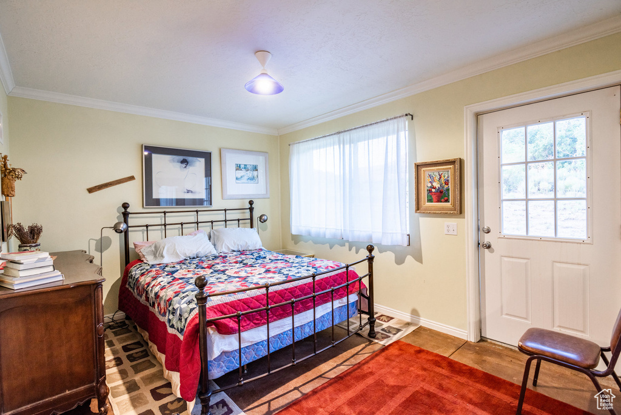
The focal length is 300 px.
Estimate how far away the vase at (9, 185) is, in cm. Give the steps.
Edge pixels: (9, 177), (9, 197)
Physical span ≈ 16.6 cm
Apparent span = 197 - 177 = 20 px
Depth = focal length · physical span / apparent span = 300 · 16.6 / 20 = 249.0 cm
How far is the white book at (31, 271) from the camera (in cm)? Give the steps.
Edge pixels: (3, 272), (54, 270)
Physical span ≈ 28.8 cm
Apparent span = √((54 - 3)² + (272 - 270)²) = 51 px
Depth = focal length · physical span / apparent span = 300 · 28.8 / 51 = 169.4 cm
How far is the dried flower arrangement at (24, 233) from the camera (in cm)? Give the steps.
Edge pixels: (8, 230), (42, 232)
Physical span ≈ 30.0 cm
Apparent span = √((42 - 8)² + (232 - 230)²) = 34 px
Depth = focal length · physical span / apparent span = 300 · 30.0 / 34 = 264.7 cm
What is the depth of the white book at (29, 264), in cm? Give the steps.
Edge pixels: (5, 266), (52, 261)
Physical span ≈ 27.9 cm
Apparent span = √((52 - 5)² + (266 - 261)²) = 47 px
Depth = focal length · physical span / apparent span = 300 · 27.9 / 47 = 178.1 cm
